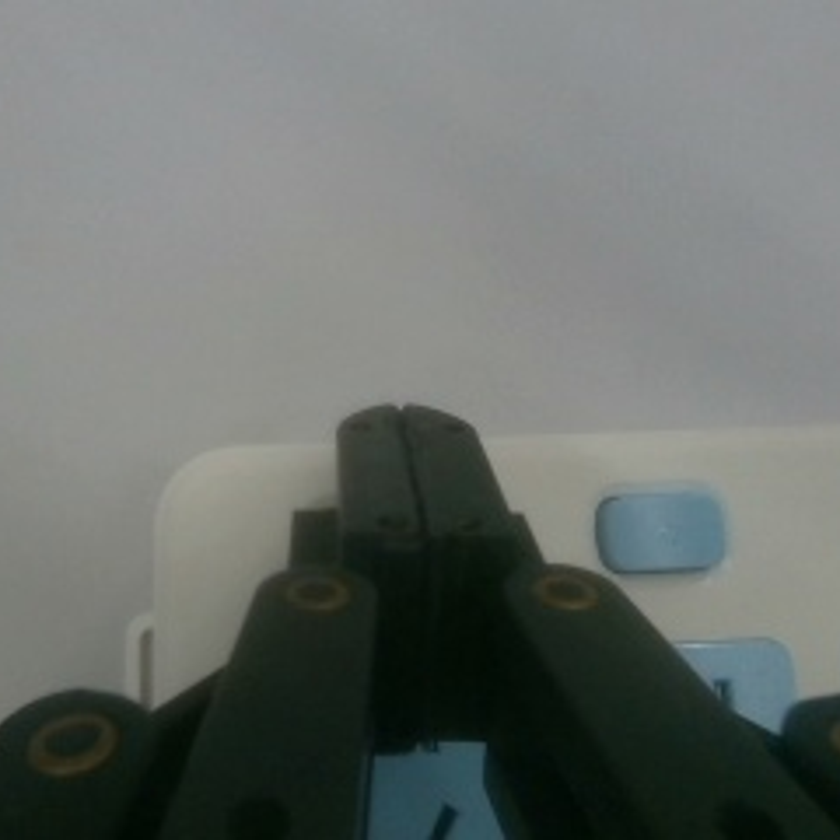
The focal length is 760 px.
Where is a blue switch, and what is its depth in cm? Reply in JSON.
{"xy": [659, 530], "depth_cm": 11.1}
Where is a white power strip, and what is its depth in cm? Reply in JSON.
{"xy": [817, 474], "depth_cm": 11.6}
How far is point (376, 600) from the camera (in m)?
0.072
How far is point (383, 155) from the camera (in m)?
0.157
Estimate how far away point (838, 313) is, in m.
0.154
